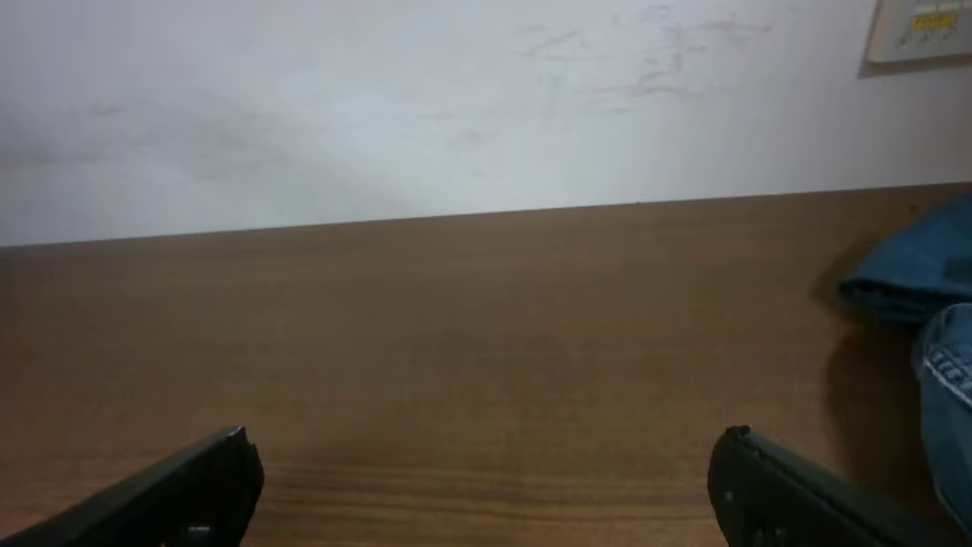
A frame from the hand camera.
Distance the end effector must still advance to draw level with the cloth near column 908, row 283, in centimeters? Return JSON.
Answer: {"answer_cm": 22.8}
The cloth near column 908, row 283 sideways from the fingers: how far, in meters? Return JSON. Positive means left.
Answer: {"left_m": -0.289}
